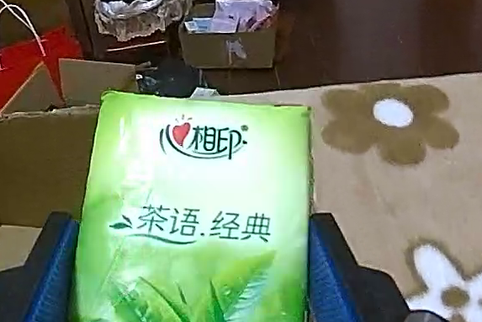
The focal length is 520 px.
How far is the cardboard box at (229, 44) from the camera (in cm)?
129.4
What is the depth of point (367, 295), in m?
0.083
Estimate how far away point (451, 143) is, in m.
0.375
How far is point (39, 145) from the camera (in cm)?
32.4
